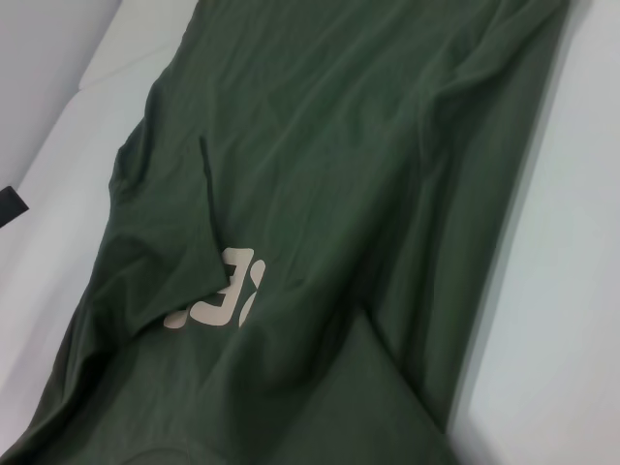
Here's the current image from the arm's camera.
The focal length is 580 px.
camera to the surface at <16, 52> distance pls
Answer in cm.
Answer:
87.9 cm
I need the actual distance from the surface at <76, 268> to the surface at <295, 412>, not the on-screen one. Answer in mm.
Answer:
364 mm
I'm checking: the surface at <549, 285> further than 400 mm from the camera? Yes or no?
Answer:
no
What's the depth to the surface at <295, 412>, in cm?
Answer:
27.5 cm
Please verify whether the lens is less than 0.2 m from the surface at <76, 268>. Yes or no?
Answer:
no
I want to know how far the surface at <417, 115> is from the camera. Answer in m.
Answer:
0.319 m
